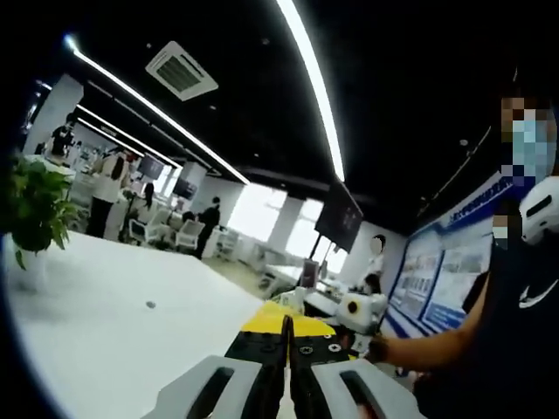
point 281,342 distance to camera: 7 centimetres
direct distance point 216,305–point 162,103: 398 centimetres
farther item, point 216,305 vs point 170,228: Point 170,228
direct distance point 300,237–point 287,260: 72 centimetres
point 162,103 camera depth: 241 centimetres
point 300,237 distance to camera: 496 centimetres
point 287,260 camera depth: 470 centimetres
